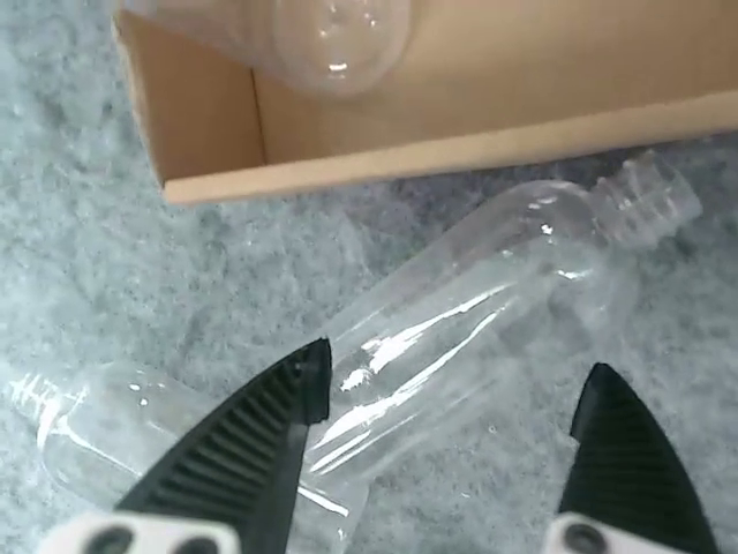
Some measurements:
Query: Distance of point 218,346 from camera < 13 centimetres?
(a) No (b) Yes
Result: a
Query: Let me know the depth of point 550,88.
(a) 46.1 centimetres (b) 21.2 centimetres (c) 14.3 centimetres (d) 31.3 centimetres
Result: c
Query: Which is the more distant of point 466,54 and point 29,107?
(a) point 29,107 (b) point 466,54
Result: a
Query: Tell me the distance between point 218,346 and point 524,473.
(a) 10.6 centimetres (b) 88.9 centimetres (c) 21.5 centimetres (d) 43.7 centimetres
Result: a
Query: how much farther is point 383,403 compared to point 254,181
(a) 3.2 centimetres (b) 0.7 centimetres (c) 6.9 centimetres (d) 1.5 centimetres
Result: c
Query: If you measured straight from point 254,181 to point 29,107 with a ruler, what would you get?
(a) 13.0 centimetres (b) 26.1 centimetres (c) 6.4 centimetres (d) 52.6 centimetres
Result: a
Query: how far point 466,54 from point 550,88
(a) 2.5 centimetres (b) 4.3 centimetres (c) 7.3 centimetres
Result: a
